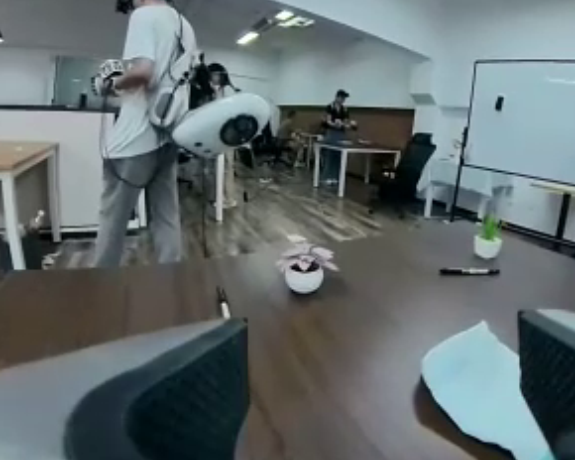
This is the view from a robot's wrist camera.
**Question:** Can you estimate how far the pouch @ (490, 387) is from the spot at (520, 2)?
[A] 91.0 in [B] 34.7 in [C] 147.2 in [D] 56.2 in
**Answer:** C

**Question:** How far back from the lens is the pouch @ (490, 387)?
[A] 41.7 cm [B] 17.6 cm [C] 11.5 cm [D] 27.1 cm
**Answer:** D

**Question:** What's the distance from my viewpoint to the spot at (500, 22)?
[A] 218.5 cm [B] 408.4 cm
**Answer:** A

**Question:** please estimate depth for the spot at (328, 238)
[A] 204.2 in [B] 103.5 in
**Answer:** B

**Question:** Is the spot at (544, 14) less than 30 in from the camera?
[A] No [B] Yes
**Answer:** A

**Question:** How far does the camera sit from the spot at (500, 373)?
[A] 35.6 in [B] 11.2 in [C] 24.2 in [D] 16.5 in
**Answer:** B

